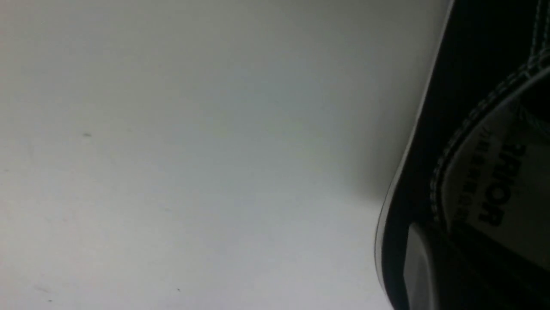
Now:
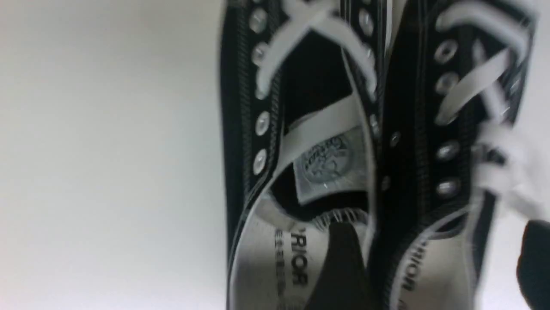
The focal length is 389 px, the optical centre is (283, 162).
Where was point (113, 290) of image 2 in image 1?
[212, 140]
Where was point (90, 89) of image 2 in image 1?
out of view
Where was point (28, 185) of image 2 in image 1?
out of view
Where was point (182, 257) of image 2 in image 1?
[301, 127]
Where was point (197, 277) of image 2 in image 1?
[311, 155]
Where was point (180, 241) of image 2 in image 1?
[305, 107]
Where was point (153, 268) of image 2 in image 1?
[264, 130]
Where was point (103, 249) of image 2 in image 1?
[213, 89]
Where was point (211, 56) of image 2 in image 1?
out of view
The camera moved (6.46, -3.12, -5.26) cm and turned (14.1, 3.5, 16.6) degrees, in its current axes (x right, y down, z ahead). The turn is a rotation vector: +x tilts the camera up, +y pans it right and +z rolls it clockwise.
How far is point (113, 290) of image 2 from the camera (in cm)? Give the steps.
In image 1: (212, 140)
Lens distortion: small
With the camera's turn undone = (212, 140) rotated by (-14.1, -3.5, -16.6) degrees = (196, 261)
Shift in x = 196 − 113 = 83 px
Pixels from centre = 196 − 283 = -87 px
Depth = (focal length × move right − pixels from centre × move ahead) ÷ shift = (389 × 6.46 − (-87) × (-5.26)) ÷ 83 = (2512.94 − 457.62) ÷ 83 = 2055.32 ÷ 83 = 24.8 cm
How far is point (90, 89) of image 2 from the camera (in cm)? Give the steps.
In image 1: out of view, so can't triangulate
Depth by eye ≈ 24.6 cm
